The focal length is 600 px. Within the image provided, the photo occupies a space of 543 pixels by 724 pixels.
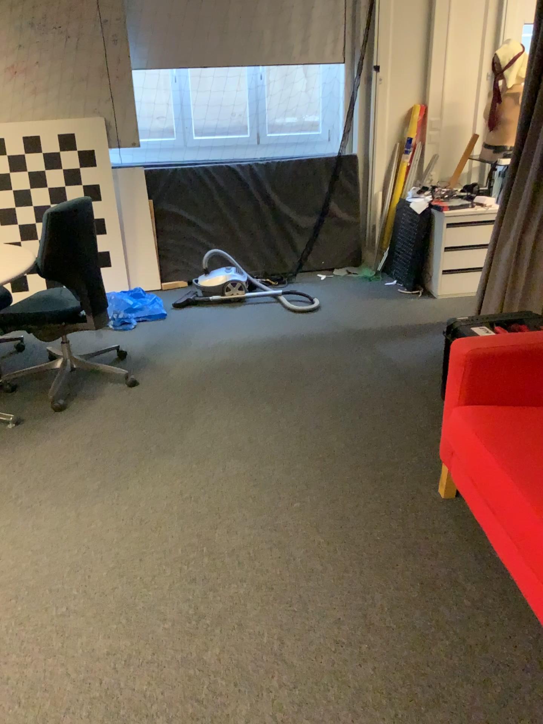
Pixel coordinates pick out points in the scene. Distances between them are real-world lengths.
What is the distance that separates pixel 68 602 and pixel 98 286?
5.34ft

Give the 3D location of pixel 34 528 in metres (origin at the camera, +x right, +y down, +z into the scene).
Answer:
(-0.85, 0.63, 2.17)

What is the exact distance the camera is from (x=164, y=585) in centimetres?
192

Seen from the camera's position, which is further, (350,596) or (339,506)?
(339,506)

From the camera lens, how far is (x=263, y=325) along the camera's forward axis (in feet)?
12.9

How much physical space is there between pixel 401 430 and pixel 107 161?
9.96ft

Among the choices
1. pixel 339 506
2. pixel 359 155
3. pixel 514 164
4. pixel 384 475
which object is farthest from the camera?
pixel 359 155

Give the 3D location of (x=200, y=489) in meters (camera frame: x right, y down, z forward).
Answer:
(-0.27, 0.53, 2.38)

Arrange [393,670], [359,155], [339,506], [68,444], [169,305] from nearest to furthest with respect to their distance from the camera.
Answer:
[393,670]
[339,506]
[68,444]
[169,305]
[359,155]

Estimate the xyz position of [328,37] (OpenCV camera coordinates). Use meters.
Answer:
(0.43, -2.38, 4.51)

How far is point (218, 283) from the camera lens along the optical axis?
173 inches

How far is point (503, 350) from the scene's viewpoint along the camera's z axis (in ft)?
6.52

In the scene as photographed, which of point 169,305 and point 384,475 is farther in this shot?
point 169,305

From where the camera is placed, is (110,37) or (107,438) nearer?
(107,438)

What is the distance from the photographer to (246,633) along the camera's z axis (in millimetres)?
1739

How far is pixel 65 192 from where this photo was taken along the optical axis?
4.36m

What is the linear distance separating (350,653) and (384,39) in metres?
4.25

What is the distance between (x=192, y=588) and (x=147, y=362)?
69.7 inches

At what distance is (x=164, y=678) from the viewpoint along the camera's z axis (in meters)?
1.62

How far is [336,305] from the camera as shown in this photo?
13.9ft

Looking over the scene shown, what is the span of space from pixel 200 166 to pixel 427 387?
2.70m

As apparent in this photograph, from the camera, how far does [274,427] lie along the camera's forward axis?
278cm

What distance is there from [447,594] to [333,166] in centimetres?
376
